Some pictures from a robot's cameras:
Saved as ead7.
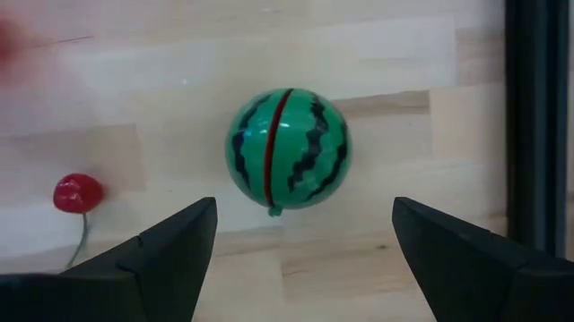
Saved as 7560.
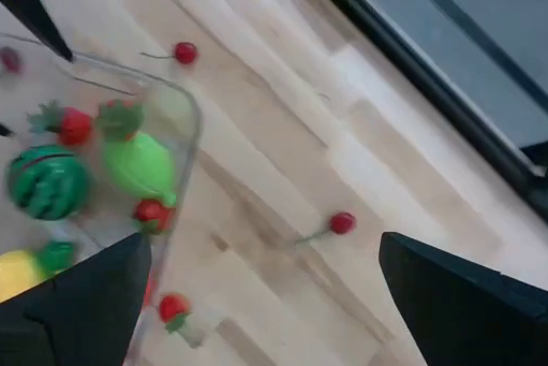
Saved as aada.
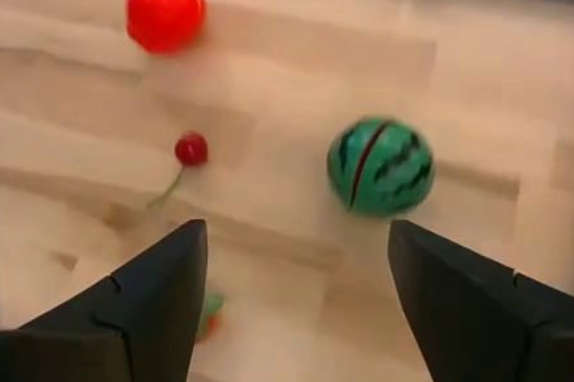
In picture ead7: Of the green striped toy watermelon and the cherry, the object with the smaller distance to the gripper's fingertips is the green striped toy watermelon.
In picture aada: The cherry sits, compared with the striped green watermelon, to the left in the photo.
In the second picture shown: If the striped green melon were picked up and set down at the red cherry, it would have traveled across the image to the right.
